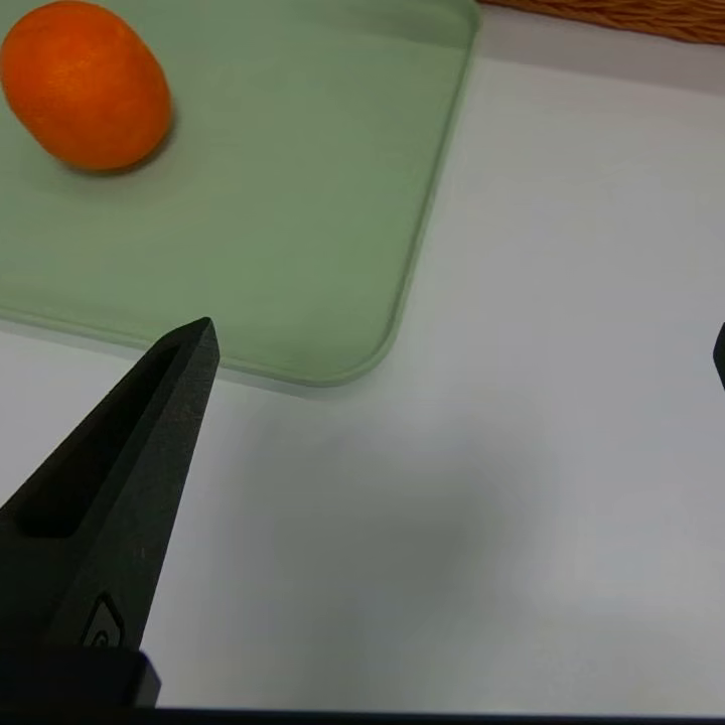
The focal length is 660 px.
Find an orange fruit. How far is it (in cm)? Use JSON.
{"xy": [83, 79], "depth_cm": 29.0}
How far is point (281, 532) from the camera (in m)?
0.27
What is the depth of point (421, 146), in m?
0.35
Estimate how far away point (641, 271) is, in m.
0.32
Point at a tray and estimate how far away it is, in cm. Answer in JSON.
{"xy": [257, 233], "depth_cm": 33.1}
